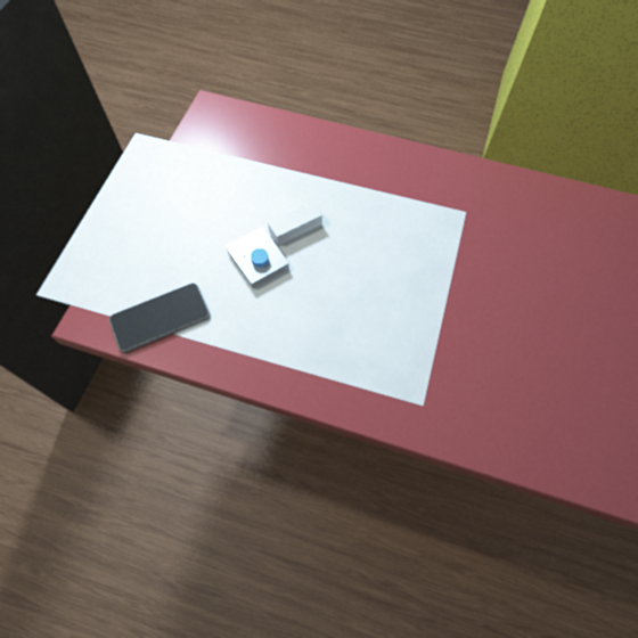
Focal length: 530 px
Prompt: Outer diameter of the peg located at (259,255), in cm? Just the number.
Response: 2.9

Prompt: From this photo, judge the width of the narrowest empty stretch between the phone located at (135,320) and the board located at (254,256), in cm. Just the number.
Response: 6.9

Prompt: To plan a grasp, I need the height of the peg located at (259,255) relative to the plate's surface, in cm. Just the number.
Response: 1.2

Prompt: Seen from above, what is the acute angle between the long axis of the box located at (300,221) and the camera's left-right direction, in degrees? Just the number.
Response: 30

